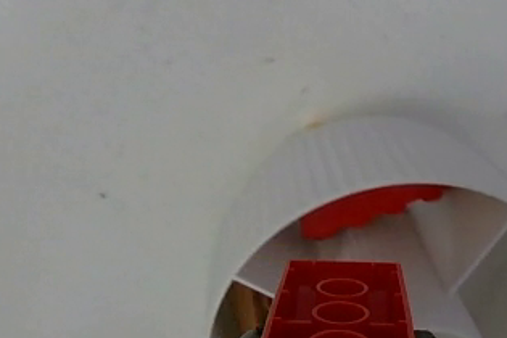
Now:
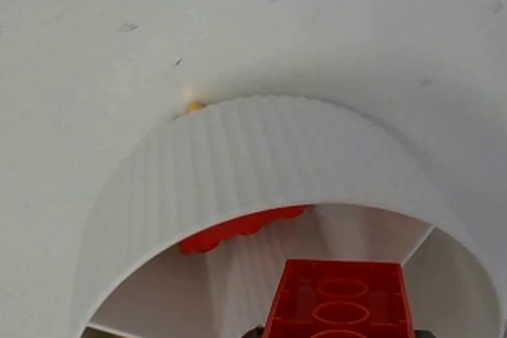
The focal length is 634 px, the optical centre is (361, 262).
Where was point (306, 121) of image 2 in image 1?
[411, 133]
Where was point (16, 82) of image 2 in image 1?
[176, 102]
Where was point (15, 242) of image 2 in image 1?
[154, 239]
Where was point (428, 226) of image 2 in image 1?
out of view
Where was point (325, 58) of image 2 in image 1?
[424, 91]
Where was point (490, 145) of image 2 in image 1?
out of view
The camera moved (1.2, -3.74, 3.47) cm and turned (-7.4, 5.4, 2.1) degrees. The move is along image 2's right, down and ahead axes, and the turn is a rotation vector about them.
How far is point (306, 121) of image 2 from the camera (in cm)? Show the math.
In image 1: (411, 133)
Lens distortion: small
With the camera's turn undone = (411, 133) rotated by (7.4, -5.4, -2.1) degrees = (345, 45)
Shift in y = 45 - 121 = -76 px
Pixels from centre = 45 - 262 = -217 px
Depth = (focal length * move down - pixels from centre * move ahead) / shift = (634 * (-3.74) - (-217) * 3.47) / (-76) = (-2371.16 - (-752.99)) / (-76) = -1618.17 / (-76) = 21.3 cm
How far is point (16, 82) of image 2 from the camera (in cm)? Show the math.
In image 1: (176, 102)
Lens distortion: small
With the camera's turn undone = (176, 102) rotated by (7.4, -5.4, -2.1) degrees = (92, 13)
Shift in x = 92 - 16 = 76 px
Pixels from centre = 92 - 361 = -269 px
Depth = (focal length * move right - pixels from centre * move ahead) / shift = (634 * 1.2 - (-269) * 3.47) / 76 = (760.8 - (-933.43)) / 76 = 1694.23 / 76 = 22.3 cm
